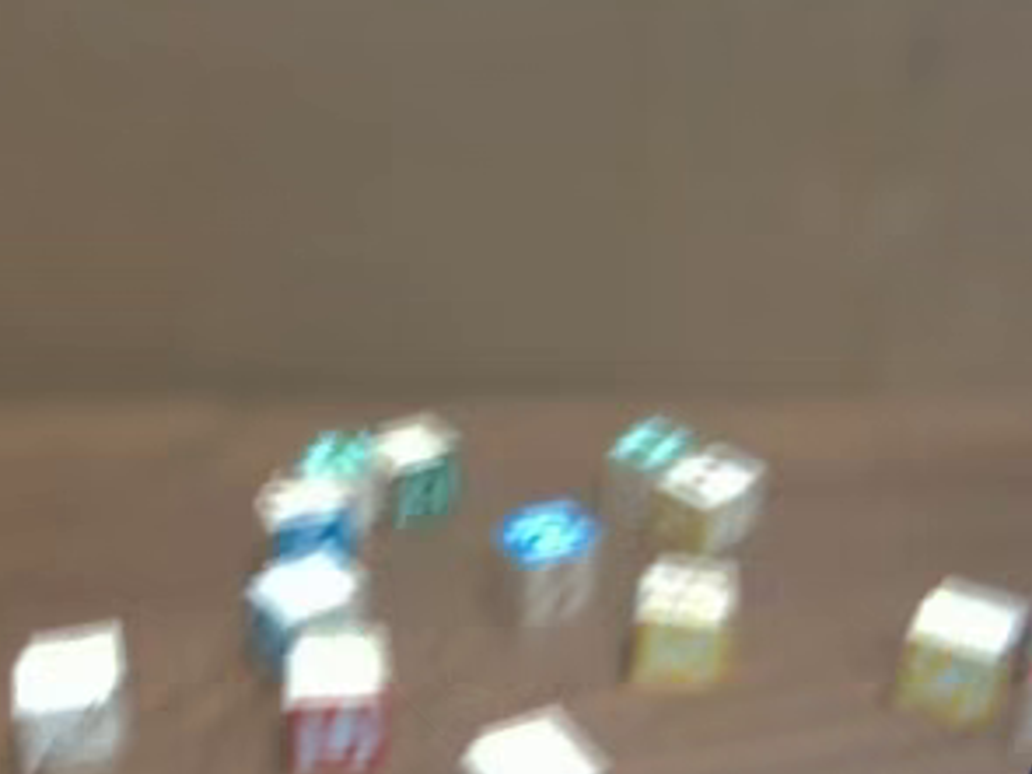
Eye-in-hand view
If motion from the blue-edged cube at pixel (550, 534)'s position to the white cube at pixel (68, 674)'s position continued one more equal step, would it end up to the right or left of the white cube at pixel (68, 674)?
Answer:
Left
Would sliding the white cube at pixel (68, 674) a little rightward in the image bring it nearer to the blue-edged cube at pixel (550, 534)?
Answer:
Yes
